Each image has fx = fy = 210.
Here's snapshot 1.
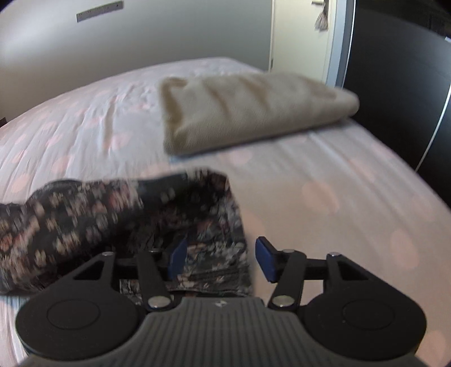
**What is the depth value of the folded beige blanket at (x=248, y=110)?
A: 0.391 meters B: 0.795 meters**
A: 0.391 meters

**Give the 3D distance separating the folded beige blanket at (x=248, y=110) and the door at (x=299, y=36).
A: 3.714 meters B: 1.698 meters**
B: 1.698 meters

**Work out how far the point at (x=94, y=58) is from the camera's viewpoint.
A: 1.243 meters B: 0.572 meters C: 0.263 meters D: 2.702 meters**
A: 1.243 meters

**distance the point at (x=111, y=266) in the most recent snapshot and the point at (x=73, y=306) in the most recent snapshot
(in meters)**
0.029 meters

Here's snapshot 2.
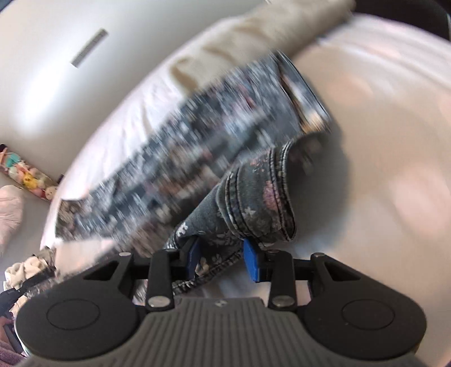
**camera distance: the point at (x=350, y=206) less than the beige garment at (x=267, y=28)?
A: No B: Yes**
B: Yes

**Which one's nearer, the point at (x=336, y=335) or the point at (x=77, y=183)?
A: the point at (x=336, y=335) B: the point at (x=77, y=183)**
A: the point at (x=336, y=335)

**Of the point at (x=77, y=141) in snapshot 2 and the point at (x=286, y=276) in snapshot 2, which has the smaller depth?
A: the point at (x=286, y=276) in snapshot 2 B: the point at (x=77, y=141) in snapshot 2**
A: the point at (x=286, y=276) in snapshot 2

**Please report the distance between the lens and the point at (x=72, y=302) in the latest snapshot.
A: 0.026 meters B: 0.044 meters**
B: 0.044 meters

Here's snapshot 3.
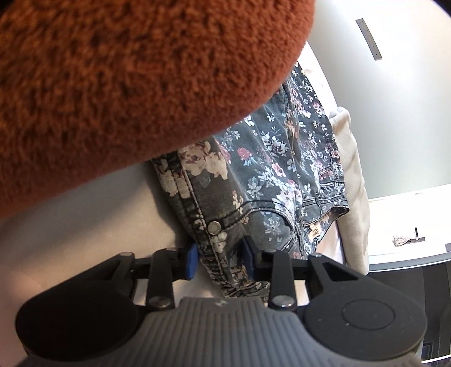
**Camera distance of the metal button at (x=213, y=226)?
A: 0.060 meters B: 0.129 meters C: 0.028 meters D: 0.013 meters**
B: 0.129 meters

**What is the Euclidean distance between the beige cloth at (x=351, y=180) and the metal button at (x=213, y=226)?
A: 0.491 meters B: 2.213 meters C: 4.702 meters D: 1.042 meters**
A: 0.491 meters

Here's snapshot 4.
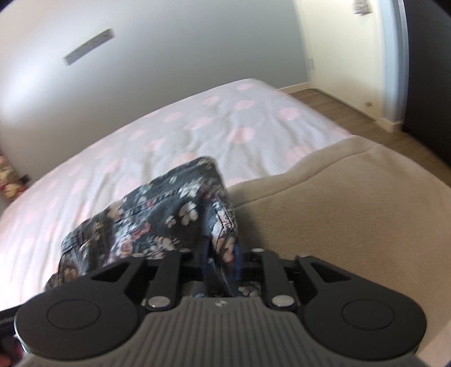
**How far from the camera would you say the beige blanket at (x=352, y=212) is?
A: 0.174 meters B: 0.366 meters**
A: 0.174 meters

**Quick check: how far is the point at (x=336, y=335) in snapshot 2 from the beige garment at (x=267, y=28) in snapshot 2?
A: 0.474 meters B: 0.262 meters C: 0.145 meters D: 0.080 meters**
A: 0.474 meters

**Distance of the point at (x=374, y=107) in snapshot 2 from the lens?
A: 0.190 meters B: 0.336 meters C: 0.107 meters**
A: 0.190 meters

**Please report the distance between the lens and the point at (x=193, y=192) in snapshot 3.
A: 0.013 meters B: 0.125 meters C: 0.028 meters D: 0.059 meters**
B: 0.125 meters

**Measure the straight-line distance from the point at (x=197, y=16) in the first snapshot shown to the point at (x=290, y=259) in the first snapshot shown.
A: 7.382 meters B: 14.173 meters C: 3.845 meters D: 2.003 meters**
D: 2.003 meters

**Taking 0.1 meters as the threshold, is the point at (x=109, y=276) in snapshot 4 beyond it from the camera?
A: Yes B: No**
B: No

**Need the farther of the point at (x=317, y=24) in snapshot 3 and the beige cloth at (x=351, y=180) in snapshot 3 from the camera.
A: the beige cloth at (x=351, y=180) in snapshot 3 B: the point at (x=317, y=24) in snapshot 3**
B: the point at (x=317, y=24) in snapshot 3

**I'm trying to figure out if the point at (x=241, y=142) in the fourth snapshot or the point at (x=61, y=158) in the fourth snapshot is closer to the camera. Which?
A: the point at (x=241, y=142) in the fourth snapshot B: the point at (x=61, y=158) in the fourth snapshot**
A: the point at (x=241, y=142) in the fourth snapshot

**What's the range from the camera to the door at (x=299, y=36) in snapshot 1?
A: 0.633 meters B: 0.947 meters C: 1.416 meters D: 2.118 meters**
C: 1.416 meters

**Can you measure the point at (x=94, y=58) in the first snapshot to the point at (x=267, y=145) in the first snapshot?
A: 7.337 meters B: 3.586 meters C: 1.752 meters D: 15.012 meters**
C: 1.752 meters

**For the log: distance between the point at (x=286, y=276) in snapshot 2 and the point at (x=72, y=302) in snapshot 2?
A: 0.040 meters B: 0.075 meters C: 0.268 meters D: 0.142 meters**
B: 0.075 meters

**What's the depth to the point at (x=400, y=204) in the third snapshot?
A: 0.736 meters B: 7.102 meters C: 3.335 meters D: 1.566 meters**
D: 1.566 meters

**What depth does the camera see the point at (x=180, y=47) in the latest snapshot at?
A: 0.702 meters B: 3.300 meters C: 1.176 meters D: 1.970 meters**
C: 1.176 meters

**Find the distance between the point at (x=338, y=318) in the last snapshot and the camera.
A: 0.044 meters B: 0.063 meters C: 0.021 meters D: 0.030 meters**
A: 0.044 meters

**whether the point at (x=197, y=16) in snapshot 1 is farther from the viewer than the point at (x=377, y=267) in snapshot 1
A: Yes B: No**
A: Yes

